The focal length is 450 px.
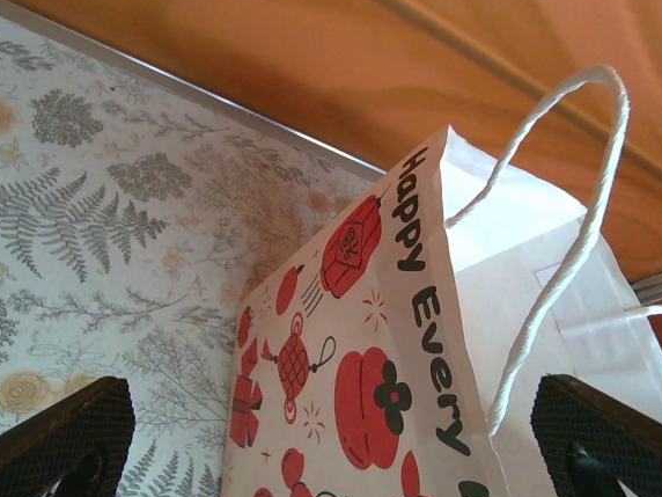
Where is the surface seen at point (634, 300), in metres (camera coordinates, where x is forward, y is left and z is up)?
(0.247, -0.166, -0.028)

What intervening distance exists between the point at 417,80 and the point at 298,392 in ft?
1.260

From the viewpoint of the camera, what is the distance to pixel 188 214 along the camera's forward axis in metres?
0.422

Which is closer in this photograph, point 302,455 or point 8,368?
point 302,455

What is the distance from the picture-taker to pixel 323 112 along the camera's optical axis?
55.1 centimetres

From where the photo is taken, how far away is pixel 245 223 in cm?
45.2

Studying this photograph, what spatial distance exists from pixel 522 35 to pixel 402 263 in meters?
0.372

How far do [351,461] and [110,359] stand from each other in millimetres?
216

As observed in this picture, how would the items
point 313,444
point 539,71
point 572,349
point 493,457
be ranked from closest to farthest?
point 493,457 < point 313,444 < point 572,349 < point 539,71

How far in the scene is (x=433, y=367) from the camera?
175mm

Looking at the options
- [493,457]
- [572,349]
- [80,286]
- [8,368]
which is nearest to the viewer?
[493,457]

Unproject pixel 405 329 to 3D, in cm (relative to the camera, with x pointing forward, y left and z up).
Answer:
(19.5, -3.2, -3.5)

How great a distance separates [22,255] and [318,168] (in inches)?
12.35

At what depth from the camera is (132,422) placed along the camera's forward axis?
0.098 meters

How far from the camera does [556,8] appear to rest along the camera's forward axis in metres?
0.429

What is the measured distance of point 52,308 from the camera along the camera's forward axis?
33.1 centimetres

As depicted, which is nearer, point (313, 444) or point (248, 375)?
point (313, 444)

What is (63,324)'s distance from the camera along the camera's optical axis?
331mm

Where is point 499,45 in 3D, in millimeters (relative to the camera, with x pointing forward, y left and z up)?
(467, -176, 211)

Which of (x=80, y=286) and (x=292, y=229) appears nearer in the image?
(x=80, y=286)

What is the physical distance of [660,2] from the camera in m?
0.418

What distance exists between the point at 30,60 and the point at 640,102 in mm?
642

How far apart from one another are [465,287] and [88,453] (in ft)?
0.952
